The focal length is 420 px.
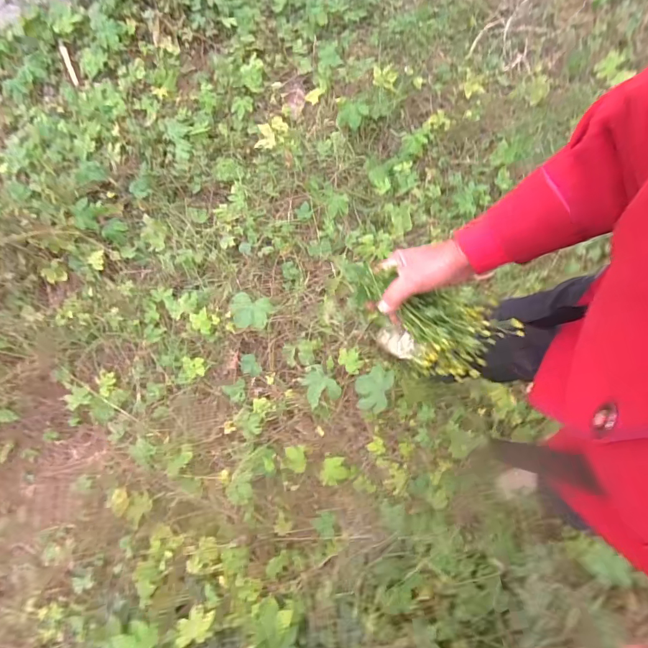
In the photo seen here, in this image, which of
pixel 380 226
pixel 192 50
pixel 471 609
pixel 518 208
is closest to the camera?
pixel 518 208

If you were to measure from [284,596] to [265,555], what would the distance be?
0.512 feet

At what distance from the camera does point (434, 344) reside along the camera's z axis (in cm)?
49.9

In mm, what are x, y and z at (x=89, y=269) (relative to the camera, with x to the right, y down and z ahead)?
(-660, -154, 1188)

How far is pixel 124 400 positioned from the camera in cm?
115.1

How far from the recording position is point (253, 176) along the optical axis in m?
1.24

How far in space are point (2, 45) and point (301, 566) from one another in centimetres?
186.0

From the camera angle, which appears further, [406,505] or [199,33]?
[199,33]

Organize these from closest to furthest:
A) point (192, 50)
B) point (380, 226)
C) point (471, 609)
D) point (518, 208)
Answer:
point (518, 208), point (471, 609), point (380, 226), point (192, 50)

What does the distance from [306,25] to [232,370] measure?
4.055ft

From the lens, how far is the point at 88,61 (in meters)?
1.38

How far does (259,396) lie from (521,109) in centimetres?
117.3

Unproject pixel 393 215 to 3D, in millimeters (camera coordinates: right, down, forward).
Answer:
(180, -283, 1097)

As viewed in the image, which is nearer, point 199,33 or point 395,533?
point 395,533

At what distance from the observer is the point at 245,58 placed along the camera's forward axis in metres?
1.42

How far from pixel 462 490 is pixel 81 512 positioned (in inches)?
35.76

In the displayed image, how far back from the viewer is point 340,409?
111.0 centimetres

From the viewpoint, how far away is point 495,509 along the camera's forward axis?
3.479 ft

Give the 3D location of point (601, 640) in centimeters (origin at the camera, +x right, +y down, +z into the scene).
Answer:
(51.0, 58.3, 77.8)

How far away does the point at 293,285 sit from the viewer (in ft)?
3.74

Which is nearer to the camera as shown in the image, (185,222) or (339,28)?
(185,222)

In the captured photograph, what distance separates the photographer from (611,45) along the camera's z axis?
55.85 inches

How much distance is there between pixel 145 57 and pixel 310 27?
57.3 cm
